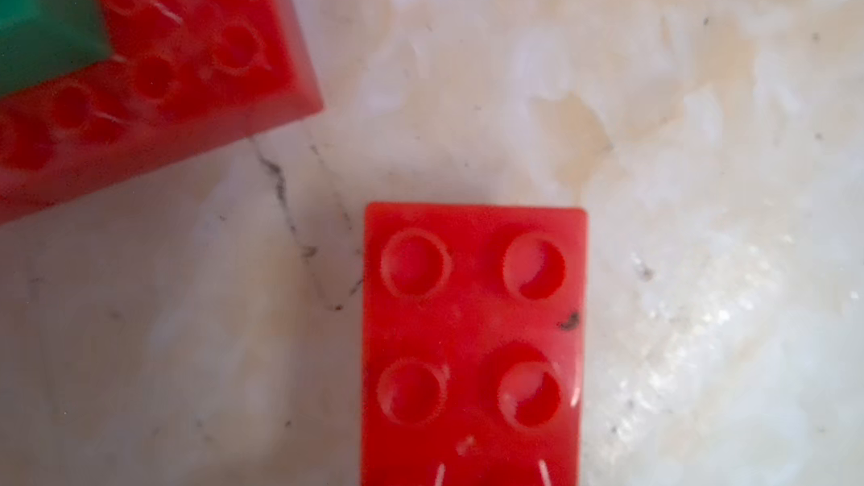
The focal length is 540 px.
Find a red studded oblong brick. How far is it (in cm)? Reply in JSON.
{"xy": [476, 274], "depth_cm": 7.8}
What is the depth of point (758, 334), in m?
0.12
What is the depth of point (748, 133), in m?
0.12
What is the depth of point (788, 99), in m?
0.12
